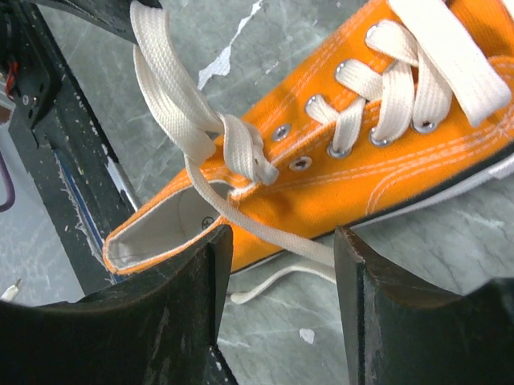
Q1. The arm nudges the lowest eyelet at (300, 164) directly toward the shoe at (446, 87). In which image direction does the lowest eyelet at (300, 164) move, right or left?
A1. Right.

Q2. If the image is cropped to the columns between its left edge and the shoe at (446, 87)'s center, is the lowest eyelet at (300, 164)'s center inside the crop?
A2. Yes.

